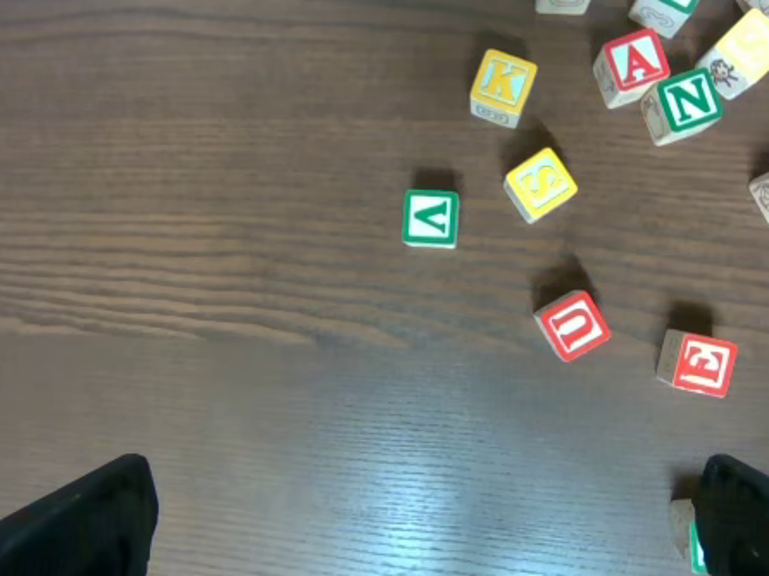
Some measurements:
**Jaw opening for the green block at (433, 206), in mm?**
~30mm

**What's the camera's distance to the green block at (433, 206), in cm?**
~31.7cm

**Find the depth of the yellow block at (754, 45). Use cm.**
~30.0cm

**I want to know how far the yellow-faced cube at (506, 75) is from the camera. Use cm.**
~31.3cm

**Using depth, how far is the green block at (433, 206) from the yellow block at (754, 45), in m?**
~0.194m

